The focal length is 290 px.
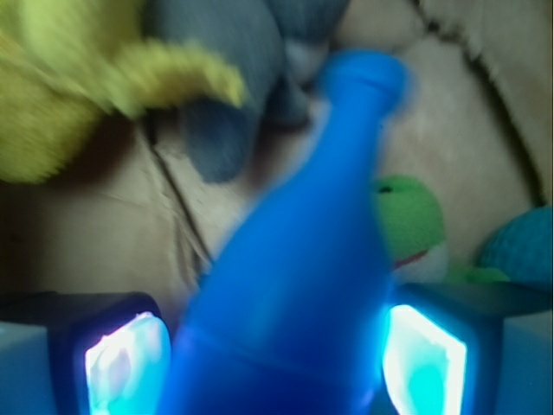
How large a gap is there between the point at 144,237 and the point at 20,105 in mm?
54

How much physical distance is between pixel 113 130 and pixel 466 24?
0.431 feet

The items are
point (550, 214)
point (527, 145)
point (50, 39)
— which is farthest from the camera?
point (527, 145)

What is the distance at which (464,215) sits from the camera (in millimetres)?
87

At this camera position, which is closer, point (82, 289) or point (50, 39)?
point (50, 39)

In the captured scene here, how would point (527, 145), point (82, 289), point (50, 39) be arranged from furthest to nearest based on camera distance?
point (82, 289) > point (527, 145) > point (50, 39)

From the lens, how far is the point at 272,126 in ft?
0.314

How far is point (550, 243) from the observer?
5.7 cm

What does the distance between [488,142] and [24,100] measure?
0.137 meters

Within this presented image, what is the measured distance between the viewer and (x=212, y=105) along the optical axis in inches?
2.46

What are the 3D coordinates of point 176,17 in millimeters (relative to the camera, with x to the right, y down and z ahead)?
(-19, -42, 59)

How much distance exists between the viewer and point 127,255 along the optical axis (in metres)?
0.102

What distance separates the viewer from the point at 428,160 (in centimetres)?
9.0

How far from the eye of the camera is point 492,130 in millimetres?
86

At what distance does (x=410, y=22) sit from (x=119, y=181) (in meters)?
0.118

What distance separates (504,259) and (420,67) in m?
0.066

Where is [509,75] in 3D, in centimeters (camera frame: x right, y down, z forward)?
(8.3, -4.6, 8.6)

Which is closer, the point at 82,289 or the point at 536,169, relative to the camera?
the point at 536,169

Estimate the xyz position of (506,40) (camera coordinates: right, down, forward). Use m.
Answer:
(0.085, -0.060, 0.088)

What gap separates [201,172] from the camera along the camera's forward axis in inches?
2.72

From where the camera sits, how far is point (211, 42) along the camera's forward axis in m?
0.058

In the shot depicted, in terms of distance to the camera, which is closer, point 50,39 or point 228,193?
point 50,39
